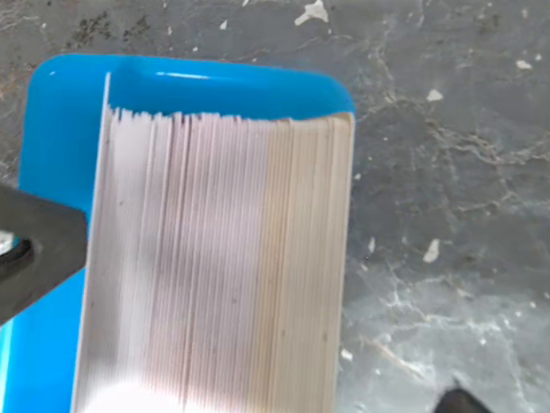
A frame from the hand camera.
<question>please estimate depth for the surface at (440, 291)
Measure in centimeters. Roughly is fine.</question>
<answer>I'd estimate 18 centimeters.</answer>
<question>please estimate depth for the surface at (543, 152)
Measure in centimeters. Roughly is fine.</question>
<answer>I'd estimate 18 centimeters.</answer>
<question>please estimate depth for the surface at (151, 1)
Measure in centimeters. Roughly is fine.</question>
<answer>I'd estimate 18 centimeters.</answer>
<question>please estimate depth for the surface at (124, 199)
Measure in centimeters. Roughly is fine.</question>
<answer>I'd estimate 14 centimeters.</answer>
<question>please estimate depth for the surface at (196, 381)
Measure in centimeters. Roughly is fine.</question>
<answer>I'd estimate 14 centimeters.</answer>
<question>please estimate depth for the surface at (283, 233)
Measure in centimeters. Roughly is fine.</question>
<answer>I'd estimate 13 centimeters.</answer>
